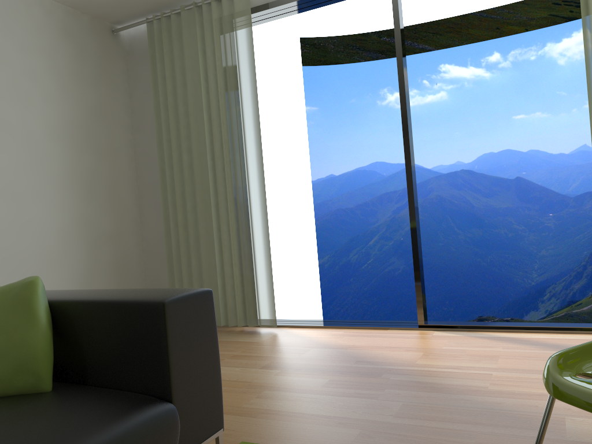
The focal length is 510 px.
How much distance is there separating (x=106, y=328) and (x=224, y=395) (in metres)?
1.07

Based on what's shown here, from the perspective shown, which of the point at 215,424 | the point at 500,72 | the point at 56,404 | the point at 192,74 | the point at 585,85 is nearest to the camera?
the point at 56,404

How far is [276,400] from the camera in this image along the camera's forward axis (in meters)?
2.35

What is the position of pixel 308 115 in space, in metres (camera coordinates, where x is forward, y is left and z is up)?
(9.63, -0.23, 2.00)

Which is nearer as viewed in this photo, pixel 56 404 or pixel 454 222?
pixel 56 404

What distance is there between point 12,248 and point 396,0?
3112 millimetres

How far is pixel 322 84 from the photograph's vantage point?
9682 mm

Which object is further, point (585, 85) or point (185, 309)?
point (585, 85)

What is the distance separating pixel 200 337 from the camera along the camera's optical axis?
5.30 ft

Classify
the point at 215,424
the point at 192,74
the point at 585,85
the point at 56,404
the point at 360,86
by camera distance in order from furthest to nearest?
the point at 360,86 > the point at 585,85 > the point at 192,74 > the point at 215,424 > the point at 56,404

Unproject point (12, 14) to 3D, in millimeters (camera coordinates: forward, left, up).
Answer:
(3595, 1988, 1457)

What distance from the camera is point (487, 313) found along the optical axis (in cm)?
917

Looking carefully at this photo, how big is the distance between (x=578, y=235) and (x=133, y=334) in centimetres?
864

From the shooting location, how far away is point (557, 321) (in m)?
8.69

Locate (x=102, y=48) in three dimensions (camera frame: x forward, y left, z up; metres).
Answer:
(4.32, 1.63, 1.46)

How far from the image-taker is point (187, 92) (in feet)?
13.6

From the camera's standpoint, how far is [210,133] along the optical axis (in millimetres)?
4073

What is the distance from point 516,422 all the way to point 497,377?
0.52 meters

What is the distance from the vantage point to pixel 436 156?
30.8 feet

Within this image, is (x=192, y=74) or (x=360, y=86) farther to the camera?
(x=360, y=86)

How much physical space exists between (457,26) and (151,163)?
22.8ft

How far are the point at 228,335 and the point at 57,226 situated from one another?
1.50 metres

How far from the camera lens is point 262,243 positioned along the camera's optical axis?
3.87 m
